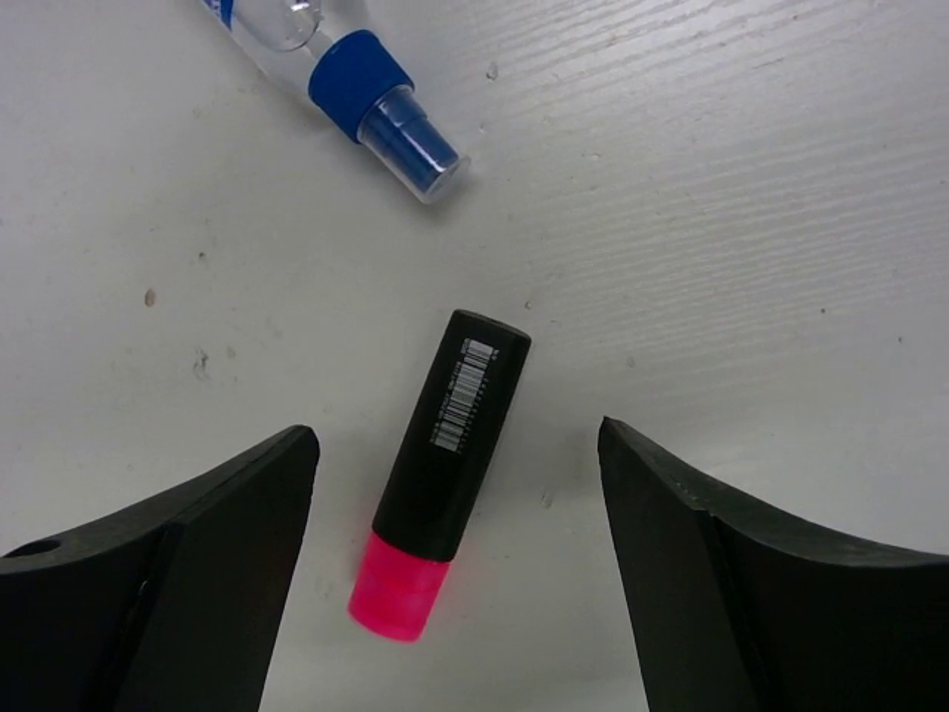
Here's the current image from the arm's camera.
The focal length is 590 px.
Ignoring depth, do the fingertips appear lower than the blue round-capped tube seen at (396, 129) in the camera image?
yes
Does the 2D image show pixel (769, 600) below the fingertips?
yes
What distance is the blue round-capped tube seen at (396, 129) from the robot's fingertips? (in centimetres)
7.8
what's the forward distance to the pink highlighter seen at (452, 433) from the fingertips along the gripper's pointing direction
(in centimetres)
1.0
